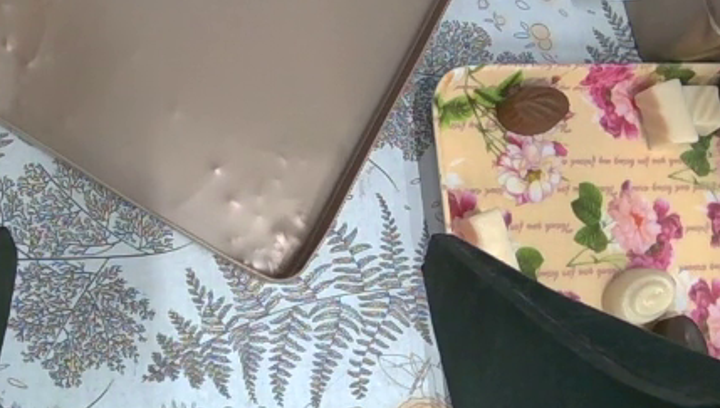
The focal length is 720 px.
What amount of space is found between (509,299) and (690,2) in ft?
1.142

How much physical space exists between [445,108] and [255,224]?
0.119 metres

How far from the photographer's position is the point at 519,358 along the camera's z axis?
10.9 cm

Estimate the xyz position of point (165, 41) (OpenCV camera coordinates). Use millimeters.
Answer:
(-96, -81, 344)

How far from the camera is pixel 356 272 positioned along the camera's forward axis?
1.186 ft

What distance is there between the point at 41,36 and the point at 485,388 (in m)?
0.286

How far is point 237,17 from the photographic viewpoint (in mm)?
359

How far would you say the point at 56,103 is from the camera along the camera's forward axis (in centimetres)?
32.1

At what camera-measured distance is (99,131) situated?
0.327 m

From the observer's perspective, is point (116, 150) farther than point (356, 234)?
No

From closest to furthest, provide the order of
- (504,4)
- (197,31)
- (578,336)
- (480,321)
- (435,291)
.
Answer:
(578,336), (480,321), (435,291), (197,31), (504,4)

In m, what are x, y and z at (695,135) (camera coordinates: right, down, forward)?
(0.175, -0.038, 0.415)

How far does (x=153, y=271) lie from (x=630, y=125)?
272 mm

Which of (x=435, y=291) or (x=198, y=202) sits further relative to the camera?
(x=198, y=202)

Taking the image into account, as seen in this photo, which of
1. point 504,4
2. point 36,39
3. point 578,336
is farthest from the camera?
point 504,4

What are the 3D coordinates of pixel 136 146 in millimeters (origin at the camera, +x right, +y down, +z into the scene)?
(-107, -27, 332)

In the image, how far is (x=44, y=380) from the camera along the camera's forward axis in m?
0.304

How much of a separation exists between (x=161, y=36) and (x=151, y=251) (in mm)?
107

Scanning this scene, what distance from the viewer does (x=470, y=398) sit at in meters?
0.129

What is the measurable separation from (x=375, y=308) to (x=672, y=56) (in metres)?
0.220

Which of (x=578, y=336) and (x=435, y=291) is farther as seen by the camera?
(x=435, y=291)

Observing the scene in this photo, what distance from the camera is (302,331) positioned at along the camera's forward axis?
1.141ft

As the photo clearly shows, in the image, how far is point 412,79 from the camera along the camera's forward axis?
1.251 ft
